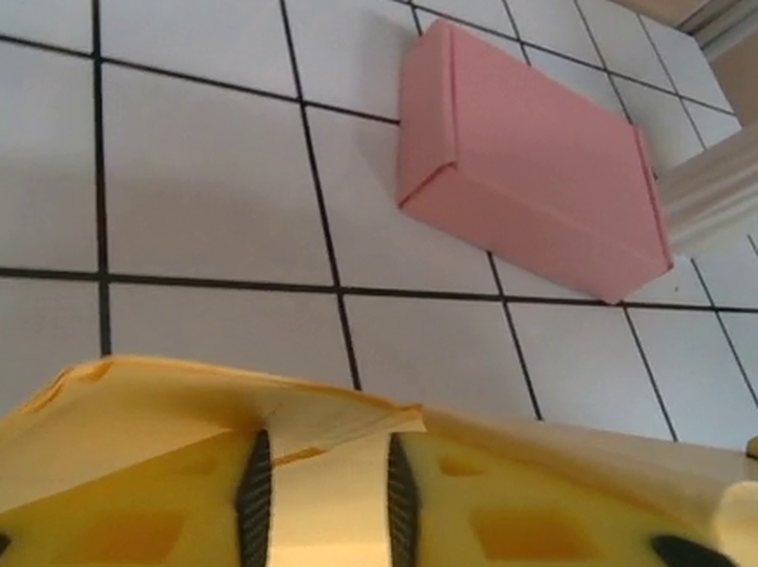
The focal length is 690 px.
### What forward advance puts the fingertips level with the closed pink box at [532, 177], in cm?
~24.0 cm.

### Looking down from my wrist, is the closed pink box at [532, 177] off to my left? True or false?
False.

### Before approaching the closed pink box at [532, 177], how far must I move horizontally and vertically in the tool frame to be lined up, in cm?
10.1 cm to the right, 6.1 cm down.

